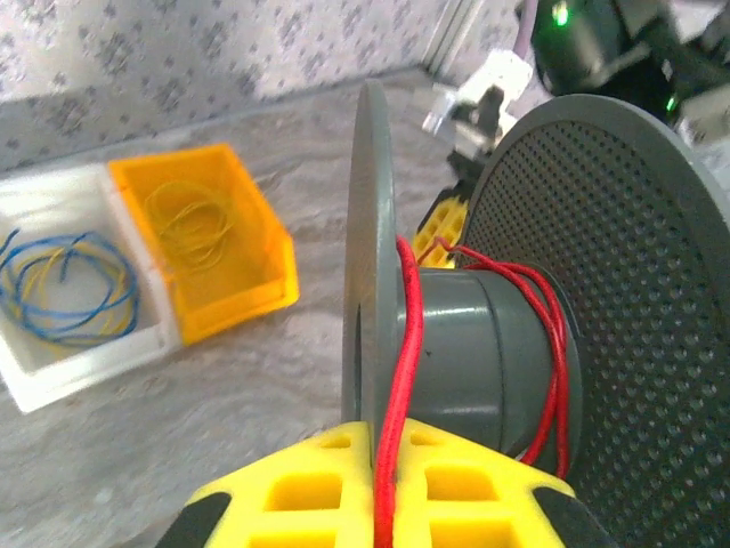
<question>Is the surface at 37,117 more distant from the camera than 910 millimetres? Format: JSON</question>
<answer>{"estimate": false}</answer>
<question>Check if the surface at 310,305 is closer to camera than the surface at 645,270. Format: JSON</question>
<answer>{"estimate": false}</answer>
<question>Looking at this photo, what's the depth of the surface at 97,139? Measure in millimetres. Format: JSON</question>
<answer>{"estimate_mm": 528}</answer>
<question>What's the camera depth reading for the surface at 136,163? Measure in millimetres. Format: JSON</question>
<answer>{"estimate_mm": 424}</answer>
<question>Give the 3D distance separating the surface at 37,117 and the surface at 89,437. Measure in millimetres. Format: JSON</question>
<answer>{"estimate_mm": 334}</answer>
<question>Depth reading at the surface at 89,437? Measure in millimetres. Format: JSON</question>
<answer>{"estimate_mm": 361}</answer>
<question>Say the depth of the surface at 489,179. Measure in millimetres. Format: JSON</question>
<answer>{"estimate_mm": 191}</answer>
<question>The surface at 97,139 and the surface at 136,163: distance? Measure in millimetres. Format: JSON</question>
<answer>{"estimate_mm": 156}</answer>
